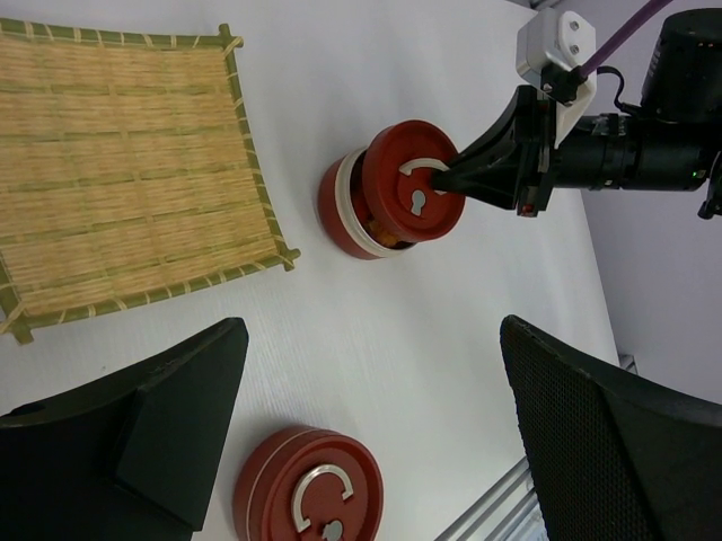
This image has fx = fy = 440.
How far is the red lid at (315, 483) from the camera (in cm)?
37.3
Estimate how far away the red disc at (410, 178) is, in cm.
40.3
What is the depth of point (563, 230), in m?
0.780
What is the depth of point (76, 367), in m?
0.306
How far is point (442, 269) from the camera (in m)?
0.562
